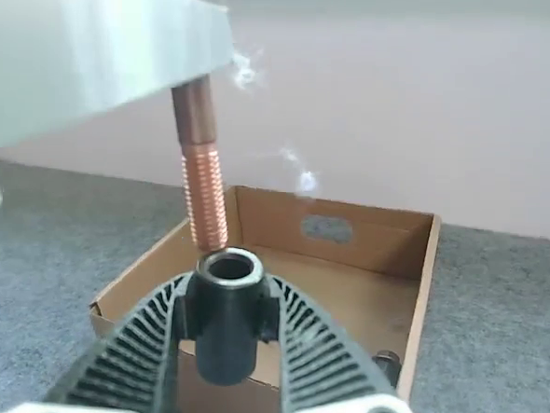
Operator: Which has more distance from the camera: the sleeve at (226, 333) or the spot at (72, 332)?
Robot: the spot at (72, 332)
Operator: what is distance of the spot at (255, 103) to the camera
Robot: 45.6 cm
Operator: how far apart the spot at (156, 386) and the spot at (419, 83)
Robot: 37.3 cm
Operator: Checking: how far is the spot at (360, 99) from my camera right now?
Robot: 41.5 cm
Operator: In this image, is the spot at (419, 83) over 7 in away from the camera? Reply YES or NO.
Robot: YES
